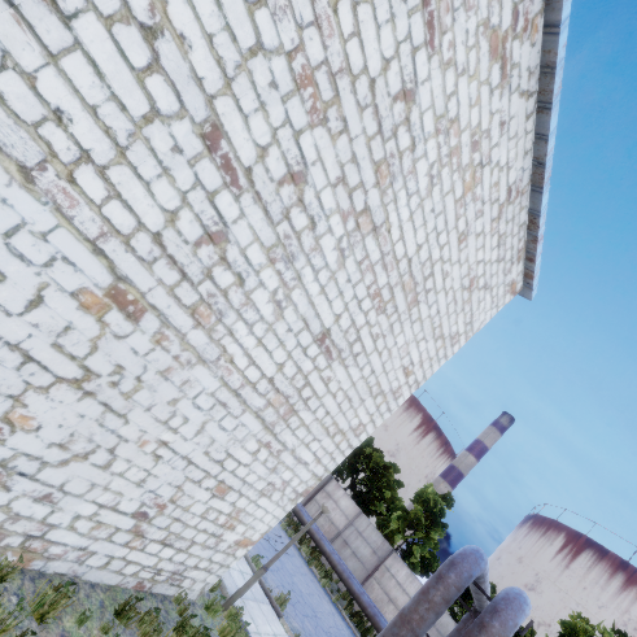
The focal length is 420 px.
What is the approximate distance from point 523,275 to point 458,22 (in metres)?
6.94

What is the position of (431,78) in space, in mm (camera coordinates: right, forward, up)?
(1575, 5789, 3335)

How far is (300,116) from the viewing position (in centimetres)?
490

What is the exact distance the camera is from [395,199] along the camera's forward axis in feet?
21.5

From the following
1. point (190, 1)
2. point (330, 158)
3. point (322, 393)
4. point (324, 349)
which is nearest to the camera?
point (190, 1)

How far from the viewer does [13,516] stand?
5.25 m

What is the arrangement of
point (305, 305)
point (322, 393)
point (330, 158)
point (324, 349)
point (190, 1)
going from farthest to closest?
point (322, 393), point (324, 349), point (305, 305), point (330, 158), point (190, 1)

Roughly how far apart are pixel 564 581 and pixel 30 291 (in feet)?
305

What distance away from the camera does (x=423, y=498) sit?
88.8ft

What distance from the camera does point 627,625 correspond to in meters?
62.4

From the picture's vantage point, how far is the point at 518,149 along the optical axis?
7.89m

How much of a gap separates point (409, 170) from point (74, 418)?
5.76m

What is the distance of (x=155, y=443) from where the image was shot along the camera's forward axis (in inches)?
238

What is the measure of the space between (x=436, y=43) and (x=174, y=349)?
17.5ft

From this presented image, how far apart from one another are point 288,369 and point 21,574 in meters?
4.60

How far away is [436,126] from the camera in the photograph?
20.7 feet

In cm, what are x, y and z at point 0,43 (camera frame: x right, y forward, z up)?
(-238, 318, 206)

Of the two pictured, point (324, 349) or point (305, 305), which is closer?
point (305, 305)

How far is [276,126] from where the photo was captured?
4.79 m

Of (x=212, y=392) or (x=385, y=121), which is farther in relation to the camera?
(x=212, y=392)

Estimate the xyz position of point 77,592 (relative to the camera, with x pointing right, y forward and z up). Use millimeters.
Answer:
(-3634, 6270, -4131)

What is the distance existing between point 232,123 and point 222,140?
208 millimetres
